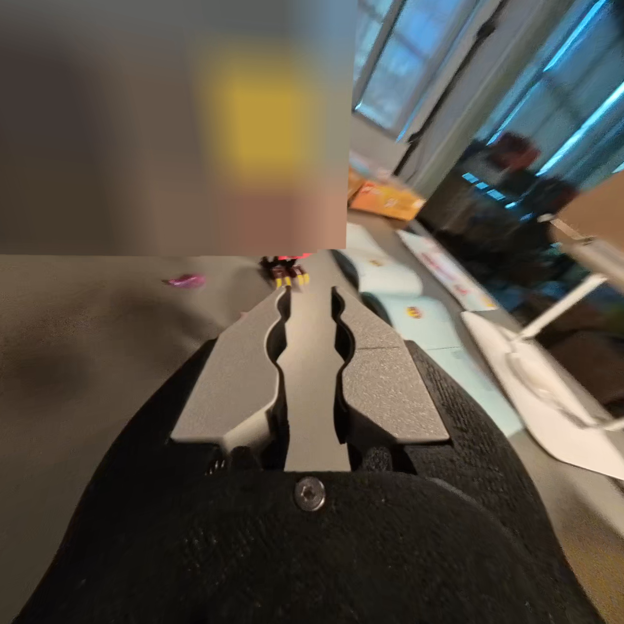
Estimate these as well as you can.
[request] how far apart the spot at (x=422, y=141) and the orange box @ (x=388, y=202)
In m, please.
[reply] It comes to 3.37 m.
[request] camera to the orange box @ (x=388, y=202) distance pls
In m, please.
[reply] 0.60 m or so.
[request] Find the depth of the spot at (x=436, y=19). In m, please.
[reply] Somewhere near 2.57 m.
[request] From where this photo was taken, how far away is the spot at (x=422, y=141), in m?
[reply] 3.19 m.
[request] I'd like the distance from the camera to the spot at (x=616, y=514). In m, please.
[reply] 0.25 m or so.
[request] Tell me: the spot at (x=504, y=268) or the spot at (x=154, y=305), which is nearer the camera?
[reply] That would be the spot at (x=154, y=305).
[request] The spot at (x=228, y=370) is less than 0.2 m from camera, true? (Y/N)
[reply] Y
